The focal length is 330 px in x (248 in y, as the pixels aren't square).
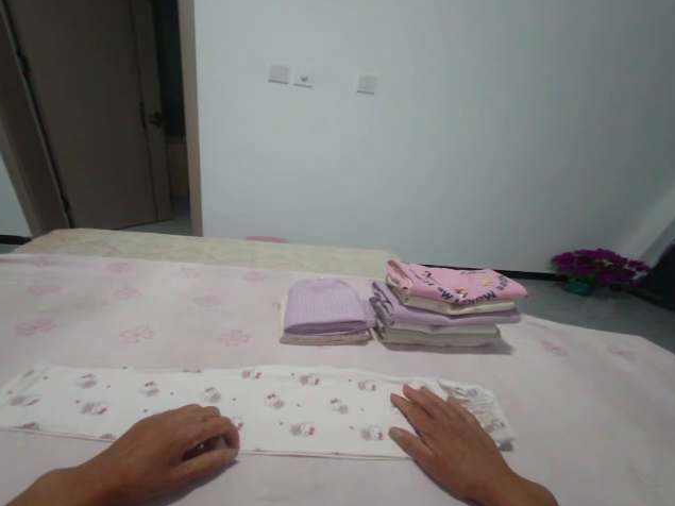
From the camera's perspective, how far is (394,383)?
0.45m

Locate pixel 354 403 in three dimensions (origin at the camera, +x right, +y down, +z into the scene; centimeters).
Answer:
(2.2, 25.6, 39.4)

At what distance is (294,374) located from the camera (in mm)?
424

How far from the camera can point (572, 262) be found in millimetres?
2286

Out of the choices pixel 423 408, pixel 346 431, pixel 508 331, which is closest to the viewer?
pixel 346 431

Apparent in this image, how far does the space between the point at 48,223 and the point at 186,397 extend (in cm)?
214.2

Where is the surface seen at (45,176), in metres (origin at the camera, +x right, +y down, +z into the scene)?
(-1.544, -0.527, 1.766)

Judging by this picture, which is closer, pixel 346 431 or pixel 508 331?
pixel 346 431

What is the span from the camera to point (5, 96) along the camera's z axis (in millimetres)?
1481

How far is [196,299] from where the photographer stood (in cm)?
62.0

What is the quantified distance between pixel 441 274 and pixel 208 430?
1.516 ft

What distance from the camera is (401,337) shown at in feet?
1.77

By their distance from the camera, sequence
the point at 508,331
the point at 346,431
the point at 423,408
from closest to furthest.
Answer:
the point at 346,431
the point at 423,408
the point at 508,331

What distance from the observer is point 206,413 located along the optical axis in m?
0.31

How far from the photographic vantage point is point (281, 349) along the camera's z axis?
1.657 feet

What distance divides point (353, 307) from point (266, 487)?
1.103 feet

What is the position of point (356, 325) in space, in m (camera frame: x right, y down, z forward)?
(0.031, 0.156, 0.521)

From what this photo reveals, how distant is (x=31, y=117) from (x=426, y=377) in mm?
2245

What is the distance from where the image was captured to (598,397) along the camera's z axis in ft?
1.58

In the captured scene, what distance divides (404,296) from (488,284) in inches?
5.46

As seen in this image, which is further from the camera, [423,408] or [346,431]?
[423,408]

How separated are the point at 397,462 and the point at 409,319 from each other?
0.26 meters
